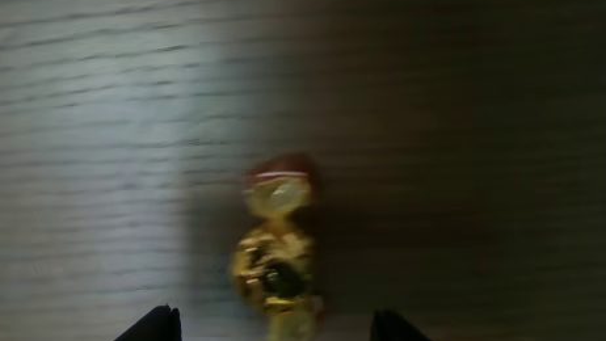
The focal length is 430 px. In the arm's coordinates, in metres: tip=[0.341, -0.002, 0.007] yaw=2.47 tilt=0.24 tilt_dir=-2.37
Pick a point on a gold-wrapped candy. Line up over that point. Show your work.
Gold-wrapped candy: pixel (277, 268)
Going straight down, the gripper lands at: (281, 299)
Error right in the picture ≈ -0.002 m
Error up in the picture ≈ 0.007 m
Picture right, in the arm's axes = (cos(yaw), sin(yaw)) = (cos(2.47), sin(2.47)) = (-0.783, 0.622)
Picture up, in the arm's axes = (-sin(yaw), cos(yaw)) = (-0.622, -0.783)
Move = error right × picture right + error up × picture up = -0.002 × (-0.783, 0.622) + 0.007 × (-0.622, -0.783) = (-0.003, -0.007) m
Target = tip + move = (0.341, -0.002) + (-0.003, -0.007) = (0.338, -0.009) m
Distance to move = √((-0.003)² + (-0.007)²) = 0.008 m
Lined up already (within 0.02 m)? 0.008 < 0.02, so yes
